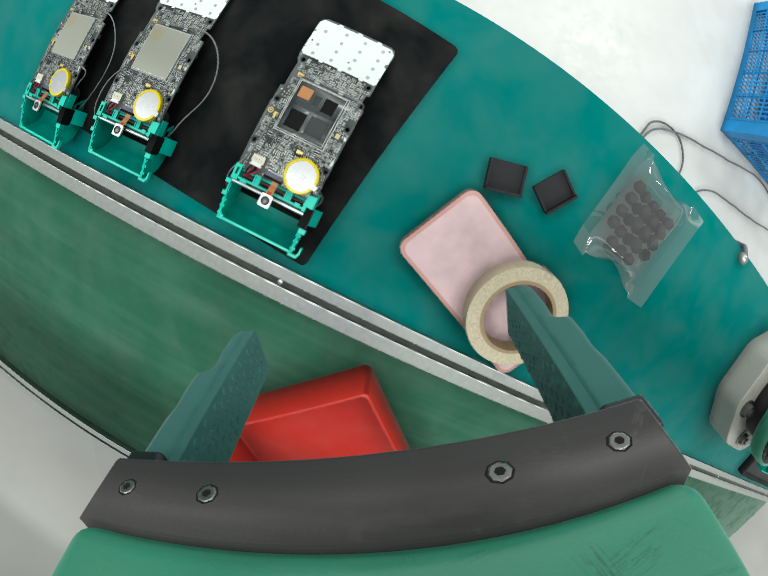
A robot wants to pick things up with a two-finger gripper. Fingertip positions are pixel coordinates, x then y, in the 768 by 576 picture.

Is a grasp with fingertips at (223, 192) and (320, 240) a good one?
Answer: No

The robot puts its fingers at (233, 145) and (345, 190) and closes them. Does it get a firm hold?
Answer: Yes

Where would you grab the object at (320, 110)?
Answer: [[253, 112], [358, 156]]

